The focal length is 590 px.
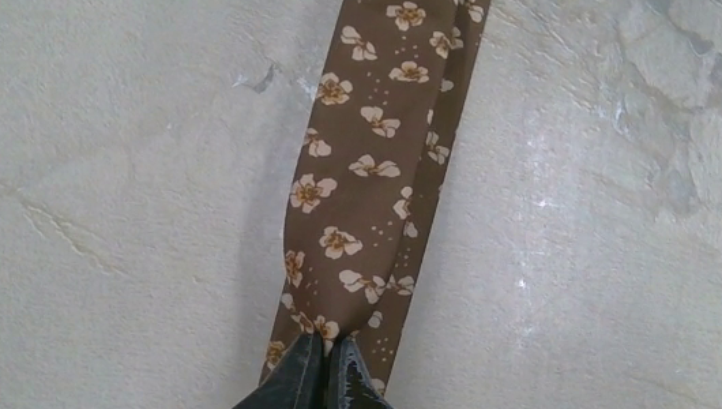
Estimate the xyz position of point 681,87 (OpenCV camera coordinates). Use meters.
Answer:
(0.116, -0.042, 0.216)

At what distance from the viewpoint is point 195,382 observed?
189mm

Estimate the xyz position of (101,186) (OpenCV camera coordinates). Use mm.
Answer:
(-86, -6, 195)

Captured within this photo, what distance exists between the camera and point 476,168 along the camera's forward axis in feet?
0.676

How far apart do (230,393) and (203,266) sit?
0.140 ft

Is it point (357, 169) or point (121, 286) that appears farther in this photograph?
point (121, 286)

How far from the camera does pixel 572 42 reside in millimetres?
215

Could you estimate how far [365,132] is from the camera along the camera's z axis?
0.558ft

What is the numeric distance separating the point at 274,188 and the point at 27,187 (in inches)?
3.19

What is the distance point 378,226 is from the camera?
0.162m

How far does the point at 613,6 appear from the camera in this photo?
0.219 metres

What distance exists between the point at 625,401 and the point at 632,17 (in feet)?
0.451

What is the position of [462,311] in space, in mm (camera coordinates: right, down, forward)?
(35, 37, 199)

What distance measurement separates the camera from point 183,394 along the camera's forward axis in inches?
7.40

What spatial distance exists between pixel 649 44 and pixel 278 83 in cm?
13.4

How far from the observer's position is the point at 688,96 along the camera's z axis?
21.6 centimetres

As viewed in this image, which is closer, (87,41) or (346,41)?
(346,41)

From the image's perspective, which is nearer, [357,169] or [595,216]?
[357,169]

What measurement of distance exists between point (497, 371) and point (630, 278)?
0.189 ft

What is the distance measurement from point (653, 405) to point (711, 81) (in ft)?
0.390

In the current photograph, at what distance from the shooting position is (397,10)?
184 mm
